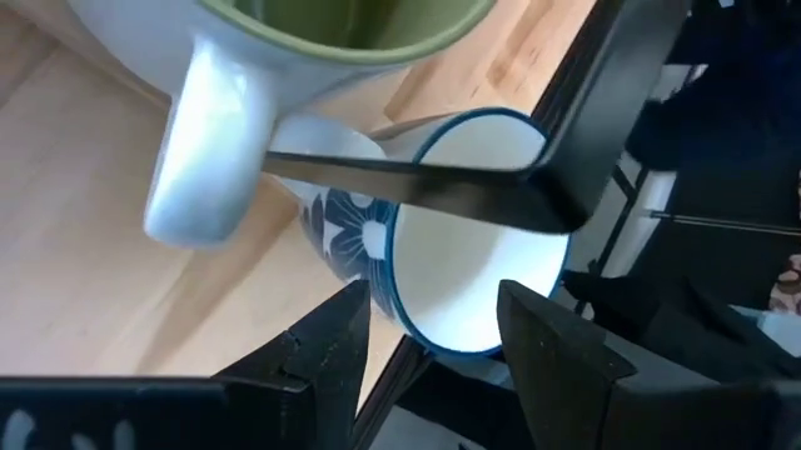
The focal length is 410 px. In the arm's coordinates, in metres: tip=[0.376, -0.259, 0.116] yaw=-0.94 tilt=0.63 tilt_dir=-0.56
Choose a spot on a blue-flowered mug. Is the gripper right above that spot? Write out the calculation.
Blue-flowered mug: at (432, 256)
Spot straight below the gripper: (397, 282)
Gap right in the image ≈ 0.016 m
Gap up in the image ≈ 0.006 m
Image right, in the arm's axes = (cos(yaw), sin(yaw)) = (cos(-0.94), sin(-0.94)) = (0.590, -0.808)
Image up, in the arm's axes = (-sin(yaw), cos(yaw)) = (0.808, 0.590)
Move = gap right · image right + gap up · image up = 0.016 · (0.590, -0.808) + 0.006 · (0.808, 0.590) = (0.014, -0.009) m
Target = tip + move = (0.376, -0.259) + (0.014, -0.009) = (0.390, -0.268) m
Length of the move = √(0.014² + (-0.009)²) = 0.017 m
Lined up (within 0.02 m)? 0.017 < 0.02, so yes
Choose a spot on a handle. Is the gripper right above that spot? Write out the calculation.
Handle: at (223, 111)
Spot straight below the gripper: (397, 282)
Gap right in the image ≈ -0.053 m
Gap up in the image ≈ 0.044 m
Image right, in the arm's axes = (cos(yaw), sin(yaw)) = (cos(-0.94), sin(-0.94)) = (0.590, -0.808)
Image up, in the arm's axes = (-sin(yaw), cos(yaw)) = (0.808, 0.590)
Move = gap right · image right + gap up · image up = -0.053 · (0.590, -0.808) + 0.044 · (0.808, 0.590) = (0.004, 0.069) m
Target = tip + move = (0.376, -0.259) + (0.004, 0.069) = (0.380, -0.190) m
Length of the move = √(0.004² + 0.069²) = 0.069 m
Lined up (within 0.02 m)? 0.069 ≥ 0.02, so no
